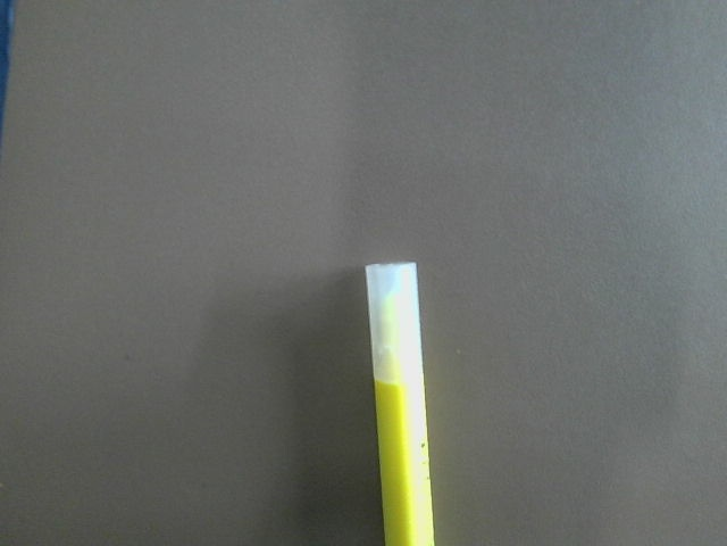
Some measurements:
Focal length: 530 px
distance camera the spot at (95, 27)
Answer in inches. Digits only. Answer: 6.4
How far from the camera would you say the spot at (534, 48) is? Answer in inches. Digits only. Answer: 6.5
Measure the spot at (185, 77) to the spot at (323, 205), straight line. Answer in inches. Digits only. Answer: 2.3
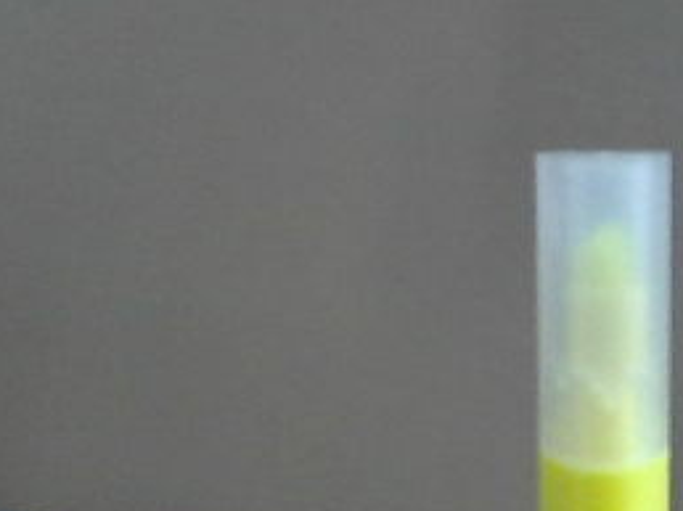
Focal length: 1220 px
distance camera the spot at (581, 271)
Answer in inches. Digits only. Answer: 5.2
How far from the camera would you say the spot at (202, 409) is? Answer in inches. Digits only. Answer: 15.9
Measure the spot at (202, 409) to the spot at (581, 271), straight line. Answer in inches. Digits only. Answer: 11.2
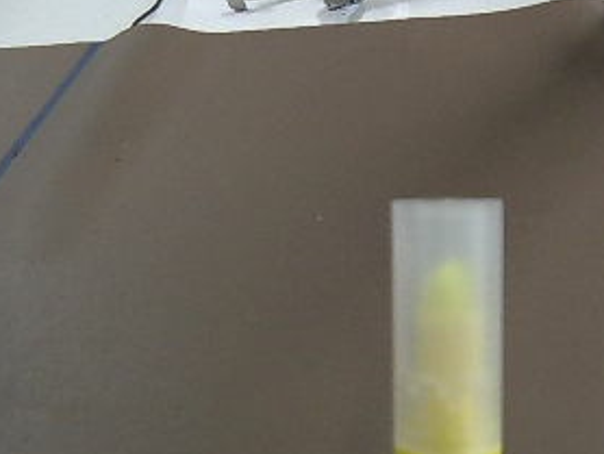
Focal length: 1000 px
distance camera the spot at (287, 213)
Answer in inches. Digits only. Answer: 20.6
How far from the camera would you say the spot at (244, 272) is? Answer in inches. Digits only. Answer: 19.6
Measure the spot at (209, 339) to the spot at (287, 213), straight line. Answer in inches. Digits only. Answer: 3.5
